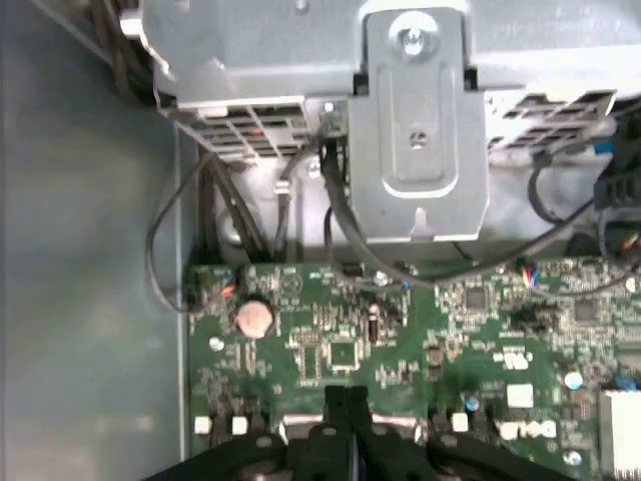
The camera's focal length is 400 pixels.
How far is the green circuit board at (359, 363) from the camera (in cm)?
22.0
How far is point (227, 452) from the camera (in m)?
0.102
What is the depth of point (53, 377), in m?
0.127
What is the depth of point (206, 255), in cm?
24.1
